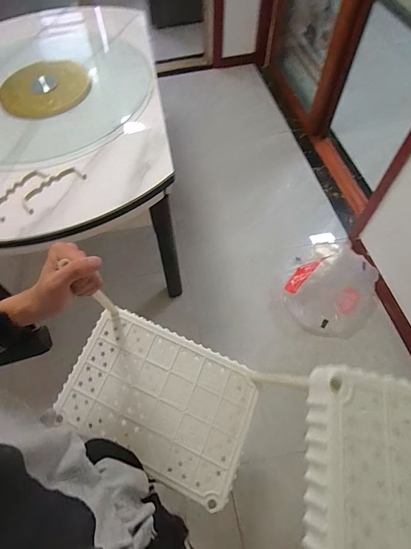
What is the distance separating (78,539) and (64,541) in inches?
0.73

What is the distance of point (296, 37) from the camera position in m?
2.187

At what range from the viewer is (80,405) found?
55.6cm

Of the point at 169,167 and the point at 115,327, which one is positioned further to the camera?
the point at 169,167

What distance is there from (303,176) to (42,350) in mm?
1863

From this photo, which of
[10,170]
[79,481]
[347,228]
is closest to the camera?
[79,481]

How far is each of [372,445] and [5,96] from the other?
141.7 centimetres

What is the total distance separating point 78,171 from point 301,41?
196.8cm

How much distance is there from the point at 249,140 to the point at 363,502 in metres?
2.206

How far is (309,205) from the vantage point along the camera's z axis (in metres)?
1.910

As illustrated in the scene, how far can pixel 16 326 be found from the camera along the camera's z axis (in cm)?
42.3

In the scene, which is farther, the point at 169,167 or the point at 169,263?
the point at 169,263

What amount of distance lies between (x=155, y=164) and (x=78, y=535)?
2.788 ft

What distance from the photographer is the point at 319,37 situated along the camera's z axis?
1.933 m

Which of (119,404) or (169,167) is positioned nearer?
(119,404)

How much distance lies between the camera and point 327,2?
175.4cm

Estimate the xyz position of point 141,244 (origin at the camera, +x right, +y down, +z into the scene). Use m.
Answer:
(-0.322, -0.160, 1.718)

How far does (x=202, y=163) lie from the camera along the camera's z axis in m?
2.289

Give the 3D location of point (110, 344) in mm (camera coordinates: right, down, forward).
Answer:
(-157, 108, 580)

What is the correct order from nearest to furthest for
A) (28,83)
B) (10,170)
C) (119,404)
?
(119,404)
(10,170)
(28,83)

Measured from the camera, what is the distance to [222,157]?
89.77 inches

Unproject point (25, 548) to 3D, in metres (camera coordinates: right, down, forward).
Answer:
(-0.140, 0.205, 0.289)

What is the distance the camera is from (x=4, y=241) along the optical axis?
88.8 centimetres
